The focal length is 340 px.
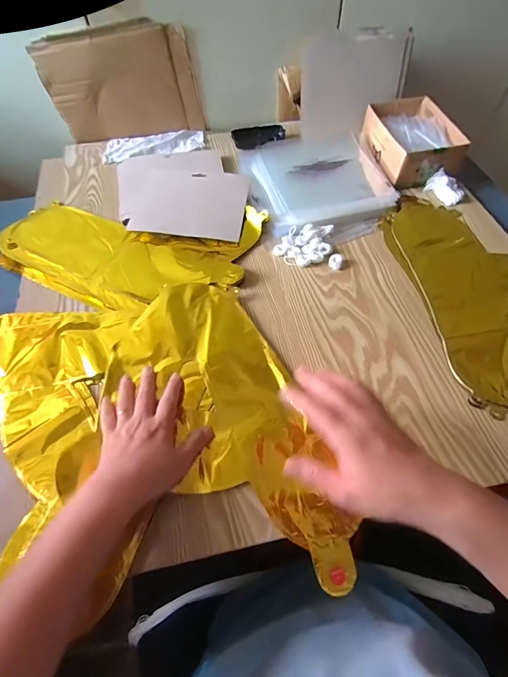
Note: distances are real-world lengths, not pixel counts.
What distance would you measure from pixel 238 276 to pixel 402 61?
1.881 feet

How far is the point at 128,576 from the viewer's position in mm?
329

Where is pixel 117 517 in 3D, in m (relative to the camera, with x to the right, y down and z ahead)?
(-0.120, 0.157, 0.296)

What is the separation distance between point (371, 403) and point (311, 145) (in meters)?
0.605

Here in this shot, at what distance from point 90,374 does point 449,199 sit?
673mm

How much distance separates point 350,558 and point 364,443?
0.151 meters

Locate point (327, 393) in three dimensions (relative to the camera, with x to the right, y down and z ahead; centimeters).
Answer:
(6.8, 5.1, 31.4)

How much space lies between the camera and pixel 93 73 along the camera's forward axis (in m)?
0.654

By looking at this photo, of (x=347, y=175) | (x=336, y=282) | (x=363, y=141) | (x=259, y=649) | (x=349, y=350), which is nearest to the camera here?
(x=259, y=649)

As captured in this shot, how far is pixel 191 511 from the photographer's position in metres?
0.361

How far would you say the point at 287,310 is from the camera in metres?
0.502

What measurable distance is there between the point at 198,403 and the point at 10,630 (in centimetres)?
24.8

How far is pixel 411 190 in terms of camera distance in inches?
25.31

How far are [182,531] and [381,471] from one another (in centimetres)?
21.8

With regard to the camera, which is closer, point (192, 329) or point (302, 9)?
point (192, 329)

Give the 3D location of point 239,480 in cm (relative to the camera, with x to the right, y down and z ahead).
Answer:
(-1.6, 15.7, 37.5)

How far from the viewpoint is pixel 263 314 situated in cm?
49.6

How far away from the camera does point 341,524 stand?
0.352 meters

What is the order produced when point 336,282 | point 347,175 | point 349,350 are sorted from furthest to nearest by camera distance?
point 347,175 → point 336,282 → point 349,350

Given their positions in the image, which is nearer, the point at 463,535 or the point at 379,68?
the point at 463,535

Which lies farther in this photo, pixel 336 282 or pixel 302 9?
pixel 302 9

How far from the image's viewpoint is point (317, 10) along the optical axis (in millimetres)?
661

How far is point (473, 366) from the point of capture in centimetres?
44.2
